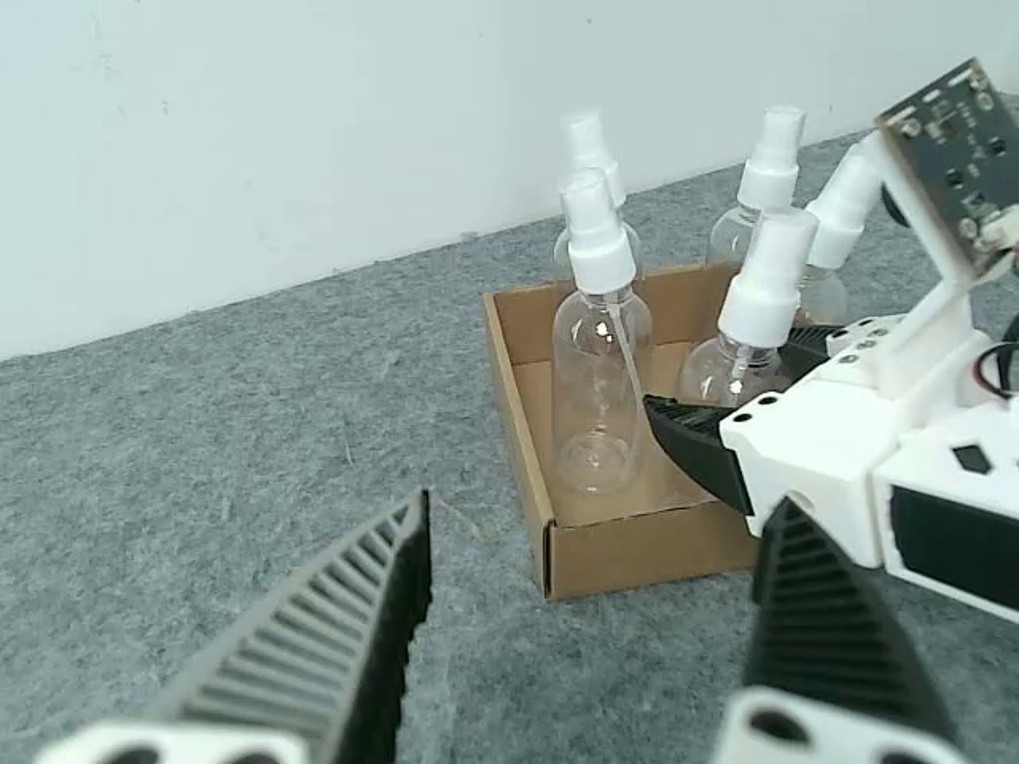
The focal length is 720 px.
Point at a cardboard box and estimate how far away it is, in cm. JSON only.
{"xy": [659, 529], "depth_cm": 26.8}
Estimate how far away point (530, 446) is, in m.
0.288
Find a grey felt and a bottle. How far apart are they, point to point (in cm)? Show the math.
Grey felt: at (185, 457), depth ≈ 37.0 cm
Bottle: at (602, 322), depth ≈ 27.8 cm
Gap across the image ≈ 21.1 cm
Depth gap = 37.0 - 27.8 = 9.2 cm
Straight-line distance = √(gap across the image² + depth gap²) = √(21.1² + 9.2²) = 23.0 cm
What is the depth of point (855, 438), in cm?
18.2
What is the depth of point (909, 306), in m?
0.425
